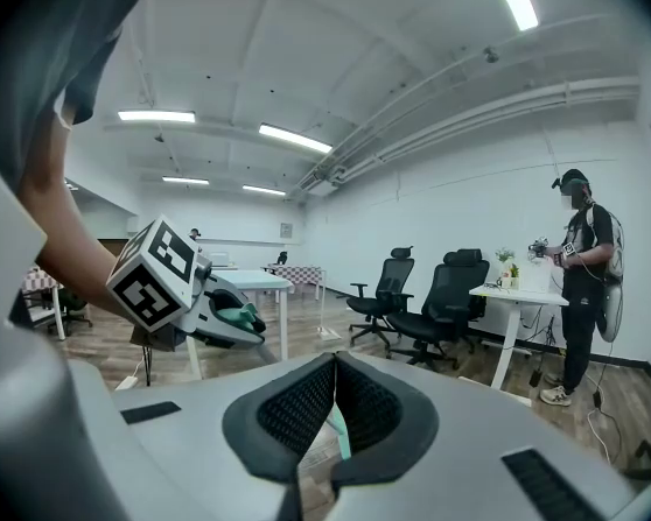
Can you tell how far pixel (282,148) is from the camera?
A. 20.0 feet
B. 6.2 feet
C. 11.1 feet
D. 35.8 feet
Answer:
C.
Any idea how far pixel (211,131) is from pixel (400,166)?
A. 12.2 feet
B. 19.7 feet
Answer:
A.
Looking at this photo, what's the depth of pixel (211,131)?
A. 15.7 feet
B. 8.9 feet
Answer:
B.
